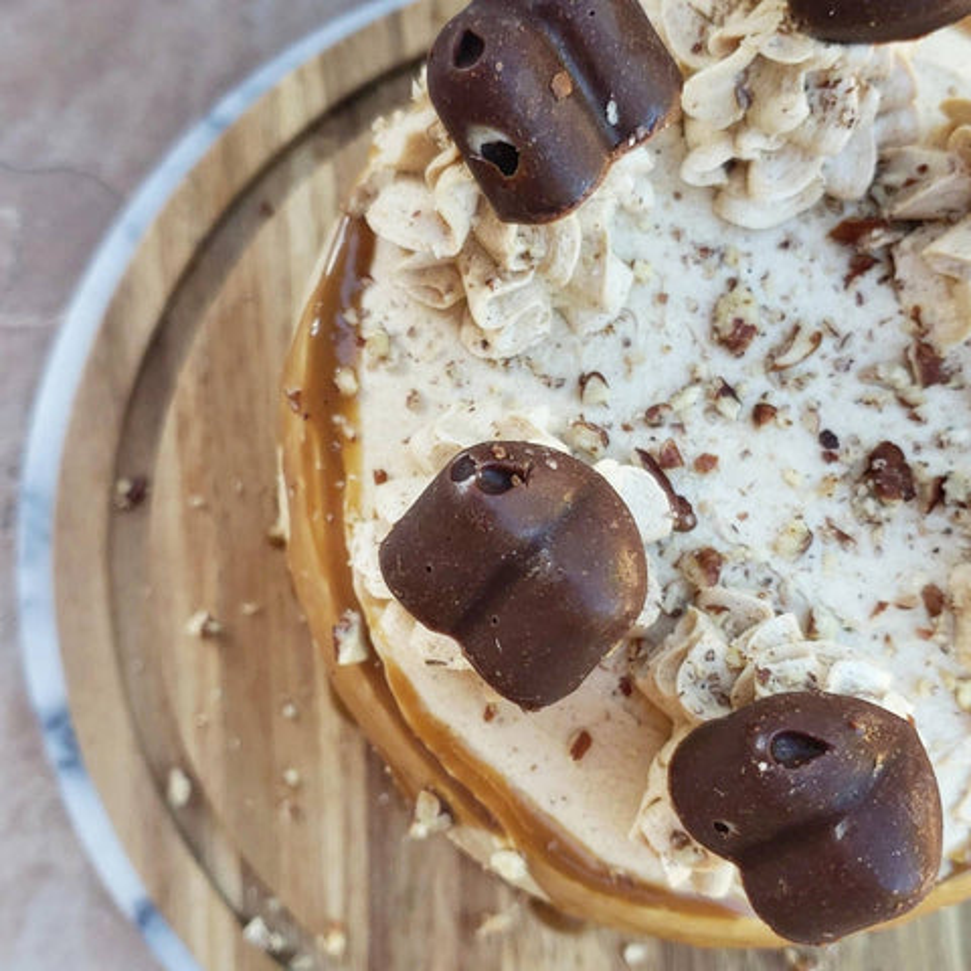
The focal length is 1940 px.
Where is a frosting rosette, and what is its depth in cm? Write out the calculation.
Location: (490, 247)
Edges: (365, 177), (624, 302)
Apparent size = √((624 - 365)² + (302 - 177)²) = 288 px
True size ≈ 4.0 cm
Depth = focal length × true size / apparent size = 1940 × 4.0 / 288 = 26.9 cm
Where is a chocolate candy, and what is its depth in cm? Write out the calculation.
Location: (814, 810)
Edges: (688, 735), (933, 883)
Apparent size = √((933 - 688)² + (883 - 735)²) = 286 px
True size ≈ 3.5 cm
Depth = focal length × true size / apparent size = 1940 × 3.5 / 286 = 23.7 cm
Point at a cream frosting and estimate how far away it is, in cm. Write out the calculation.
Location: (731, 684)
Edges: (646, 842), (791, 615)
Apparent size = √((791 - 646)² + (842 - 615)²) = 269 px
True size ≈ 3.6 cm
Depth = focal length × true size / apparent size = 1940 × 3.6 / 269 = 26.0 cm
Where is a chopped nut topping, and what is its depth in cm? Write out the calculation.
Location: (672, 496)
Edges: (642, 450), (692, 528)
Apparent size = √((692 - 642)² + (528 - 450)²) = 93 px
True size ≈ 1.3 cm
Depth = focal length × true size / apparent size = 1940 × 1.3 / 93 = 27.1 cm
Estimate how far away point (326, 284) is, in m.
0.28
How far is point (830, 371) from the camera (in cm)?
27.8
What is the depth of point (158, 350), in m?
0.33
